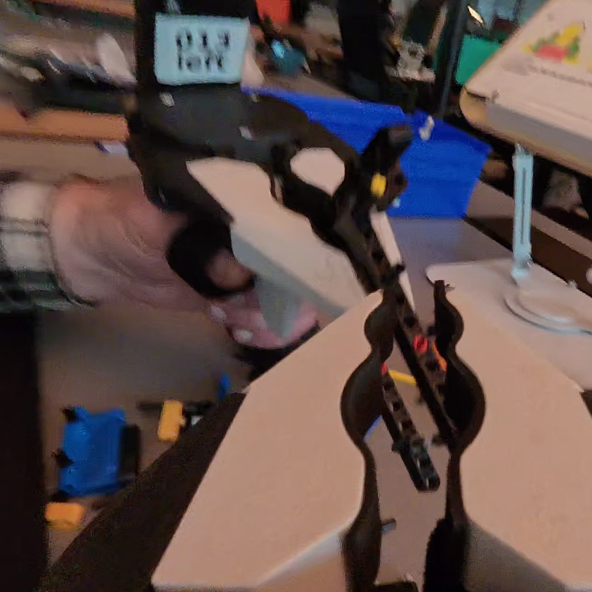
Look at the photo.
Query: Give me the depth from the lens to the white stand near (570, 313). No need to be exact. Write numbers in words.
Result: Four hundred fifty-eight millimetres
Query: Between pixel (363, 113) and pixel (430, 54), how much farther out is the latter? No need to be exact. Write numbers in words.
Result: Two thousand three hundred forty-four millimetres
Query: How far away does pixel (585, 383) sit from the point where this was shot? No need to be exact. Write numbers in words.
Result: Three hundred seventy-four millimetres
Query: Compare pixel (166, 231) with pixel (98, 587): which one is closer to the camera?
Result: Pixel (98, 587)
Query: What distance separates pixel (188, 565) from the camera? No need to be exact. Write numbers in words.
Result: Sixty-seven millimetres
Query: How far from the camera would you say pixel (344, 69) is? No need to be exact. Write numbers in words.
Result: Three thousand fourteen millimetres
